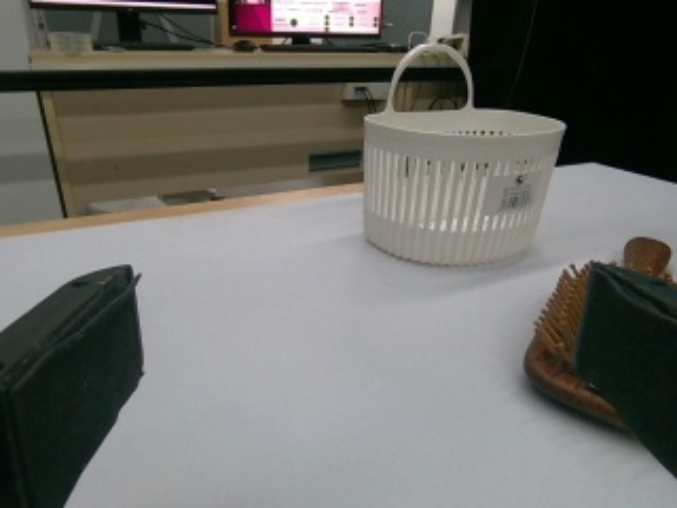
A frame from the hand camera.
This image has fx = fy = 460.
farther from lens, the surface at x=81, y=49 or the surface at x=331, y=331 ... the surface at x=81, y=49
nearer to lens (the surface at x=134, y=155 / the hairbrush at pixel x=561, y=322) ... the hairbrush at pixel x=561, y=322
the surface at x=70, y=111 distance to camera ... 1210 millimetres
